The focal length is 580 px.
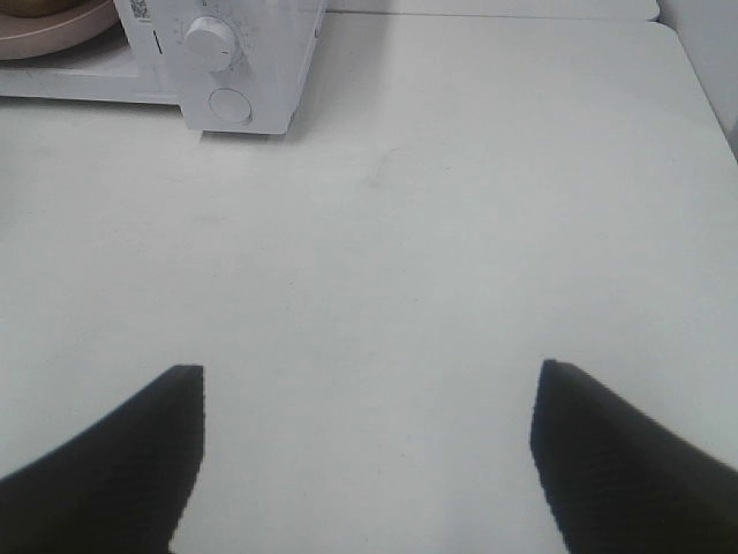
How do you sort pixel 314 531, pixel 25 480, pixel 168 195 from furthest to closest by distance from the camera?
pixel 168 195 → pixel 314 531 → pixel 25 480

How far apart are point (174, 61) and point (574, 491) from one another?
0.460 m

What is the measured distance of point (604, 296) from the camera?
16.64 inches

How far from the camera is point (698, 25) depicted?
59.7cm

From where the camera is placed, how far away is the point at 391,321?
1.348 feet

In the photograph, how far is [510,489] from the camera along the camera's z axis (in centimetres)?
33.8

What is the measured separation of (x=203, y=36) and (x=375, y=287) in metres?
0.227

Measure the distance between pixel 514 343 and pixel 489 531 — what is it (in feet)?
0.406

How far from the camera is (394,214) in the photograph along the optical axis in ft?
1.564

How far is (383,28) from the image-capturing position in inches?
25.95

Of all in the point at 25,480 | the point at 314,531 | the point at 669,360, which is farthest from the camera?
the point at 669,360

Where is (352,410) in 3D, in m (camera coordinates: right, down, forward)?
(-0.011, 0.100, 0.370)

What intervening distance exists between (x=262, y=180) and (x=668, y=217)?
0.340m

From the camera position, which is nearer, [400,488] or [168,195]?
[400,488]

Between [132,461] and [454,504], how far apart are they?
0.934ft

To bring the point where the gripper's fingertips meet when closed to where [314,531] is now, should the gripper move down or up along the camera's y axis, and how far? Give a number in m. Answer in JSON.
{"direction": "down", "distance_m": 0.124}

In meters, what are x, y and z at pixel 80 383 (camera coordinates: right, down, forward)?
(-0.191, 0.086, 0.385)

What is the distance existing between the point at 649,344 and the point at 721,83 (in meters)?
0.303

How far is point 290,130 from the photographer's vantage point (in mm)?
547

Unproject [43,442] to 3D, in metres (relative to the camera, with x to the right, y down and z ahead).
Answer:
(-0.202, 0.117, 0.360)

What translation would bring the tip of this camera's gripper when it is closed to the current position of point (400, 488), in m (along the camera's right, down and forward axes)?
(0.018, 0.106, 0.218)

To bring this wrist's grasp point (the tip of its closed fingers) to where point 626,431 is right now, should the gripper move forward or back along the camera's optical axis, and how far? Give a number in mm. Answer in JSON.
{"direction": "back", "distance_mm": 32}

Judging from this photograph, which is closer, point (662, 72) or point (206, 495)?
point (206, 495)

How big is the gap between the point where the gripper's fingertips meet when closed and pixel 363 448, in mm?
250

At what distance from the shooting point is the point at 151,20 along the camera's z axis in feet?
1.457

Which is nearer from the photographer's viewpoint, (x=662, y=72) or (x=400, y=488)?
(x=400, y=488)

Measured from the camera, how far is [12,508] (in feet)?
0.223
